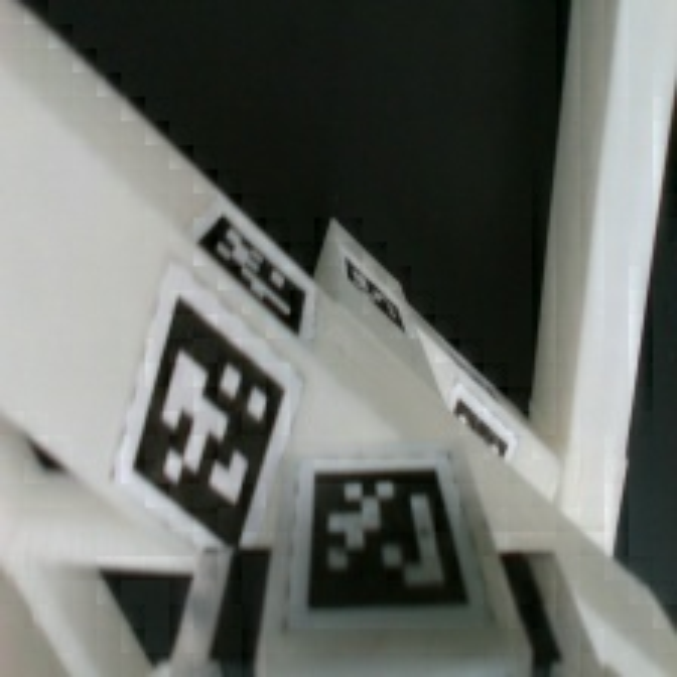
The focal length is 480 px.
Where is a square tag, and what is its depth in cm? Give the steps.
Location: (210, 418)
Edge pixels: (137, 392), (288, 434)
Span in pixels = sqrt((288 - 137)**2 + (434 - 392)**2) = 157 px
Physical span ~ 2.6 cm
Depth = focal length * physical span / span in pixels = 480 * 2.6 / 157 = 7.9 cm
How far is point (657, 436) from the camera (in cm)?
19.2
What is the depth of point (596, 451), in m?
0.157
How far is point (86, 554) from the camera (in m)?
0.095
